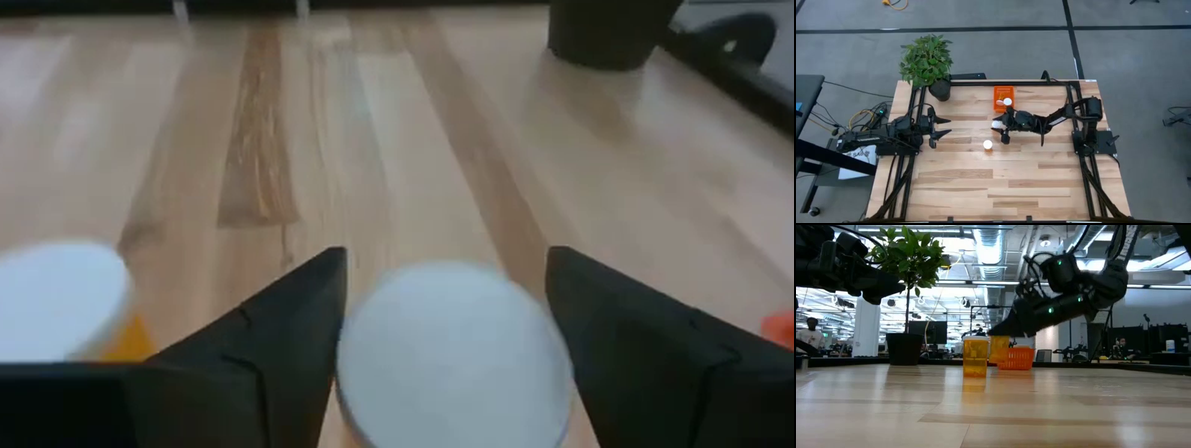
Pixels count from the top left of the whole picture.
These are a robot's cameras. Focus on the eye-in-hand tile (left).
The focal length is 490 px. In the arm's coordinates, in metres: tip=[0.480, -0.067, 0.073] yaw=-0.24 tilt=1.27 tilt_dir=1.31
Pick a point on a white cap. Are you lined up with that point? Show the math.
White cap: pixel (448, 344)
Going straight down, the gripper lands at: (414, 444)
Offset right in the image ≈ -0.002 m
Offset up in the image ≈ -0.024 m (as if seen from straight overhead; perspective puts the point's pixel above the landing spot)
Image right, in the arm's axes = (cos(yaw), sin(yaw)) = (cos(-0.24), sin(-0.24)) = (0.971, -0.238)
Image up, in the arm's axes = (-sin(yaw), cos(yaw)) = (0.238, 0.971)
Move = offset right × image right + offset up × image up = -0.002 × (0.971, -0.238) + (-0.024) × (0.238, 0.971) = (-0.008, -0.023) m
New position = tip + move = (0.480, -0.067) + (-0.008, -0.023) = (0.472, -0.090) m
Distance to move = √((-0.008)² + (-0.023)²) = 0.024 m
Lined up (within 0.02 m)? 0.024 ≥ 0.02, so no
